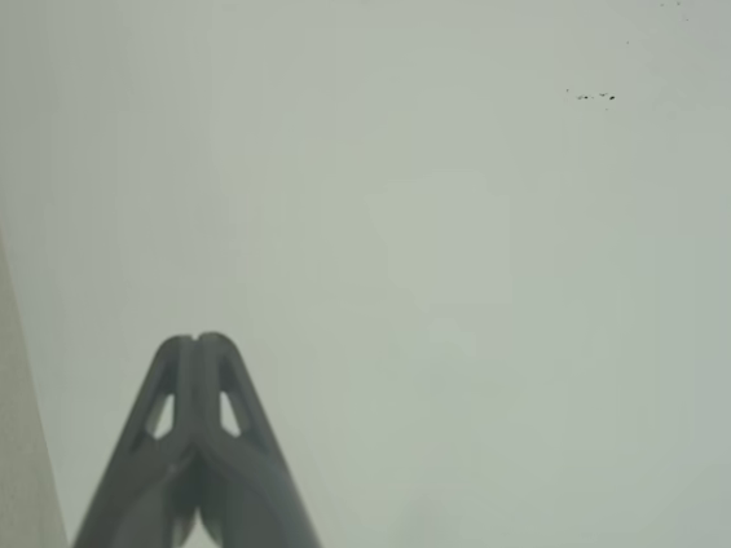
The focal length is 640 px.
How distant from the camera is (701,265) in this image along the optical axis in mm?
766

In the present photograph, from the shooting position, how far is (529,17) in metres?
0.59

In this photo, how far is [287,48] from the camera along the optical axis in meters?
0.56

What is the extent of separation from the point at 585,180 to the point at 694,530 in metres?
0.62

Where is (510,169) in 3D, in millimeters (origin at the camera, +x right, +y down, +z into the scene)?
(134, -100, 665)

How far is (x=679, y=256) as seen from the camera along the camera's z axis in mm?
756

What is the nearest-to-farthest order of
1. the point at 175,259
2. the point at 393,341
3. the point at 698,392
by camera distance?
the point at 175,259 < the point at 393,341 < the point at 698,392

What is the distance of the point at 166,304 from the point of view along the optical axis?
0.68 metres

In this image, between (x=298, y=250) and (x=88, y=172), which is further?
(x=298, y=250)

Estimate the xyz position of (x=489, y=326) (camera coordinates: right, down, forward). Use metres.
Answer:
(0.135, 0.061, 0.767)

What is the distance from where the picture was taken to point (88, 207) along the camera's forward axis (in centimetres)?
60.5

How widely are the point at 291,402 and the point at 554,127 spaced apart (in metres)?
0.42

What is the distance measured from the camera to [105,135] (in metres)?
0.57

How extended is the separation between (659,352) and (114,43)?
0.69 meters

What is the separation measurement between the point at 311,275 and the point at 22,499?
399 millimetres

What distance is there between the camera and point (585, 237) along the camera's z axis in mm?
724

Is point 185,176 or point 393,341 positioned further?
point 393,341

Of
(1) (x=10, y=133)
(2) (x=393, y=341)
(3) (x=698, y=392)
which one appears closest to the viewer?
(1) (x=10, y=133)

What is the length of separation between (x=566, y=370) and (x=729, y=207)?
239 mm

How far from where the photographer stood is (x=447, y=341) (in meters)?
0.77

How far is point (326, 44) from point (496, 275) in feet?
1.02

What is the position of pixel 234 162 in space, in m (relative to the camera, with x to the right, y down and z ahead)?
(-0.127, -0.109, 0.608)

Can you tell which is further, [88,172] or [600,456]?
[600,456]
